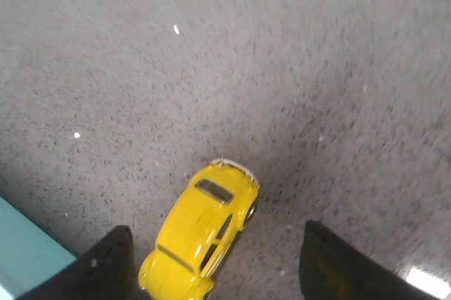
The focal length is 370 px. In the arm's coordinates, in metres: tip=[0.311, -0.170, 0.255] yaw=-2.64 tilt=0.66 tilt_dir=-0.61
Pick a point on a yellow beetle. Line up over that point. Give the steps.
Yellow beetle: pixel (214, 209)
Going straight down, the gripper lands at: (274, 259)
Gap right in the picture: about -0.032 m
Gap up in the picture: about 0.029 m
Picture right, in the arm's axes = (cos(yaw), sin(yaw)) = (cos(-2.64), sin(-2.64)) = (-0.877, -0.481)
Picture up, in the arm's axes = (-sin(yaw), cos(yaw)) = (0.481, -0.877)
Move = gap right * picture right + gap up * picture up = -0.032 * (-0.877, -0.481) + 0.029 * (0.481, -0.877) = (0.042, -0.010) m
Target = tip + move = (0.311, -0.170) + (0.042, -0.010) = (0.353, -0.180) m
Distance to move = sqrt(0.042^2 + (-0.010)^2) = 0.043 m
Lined up before the move (within 0.02 m)? 0.043 >= 0.02, so no
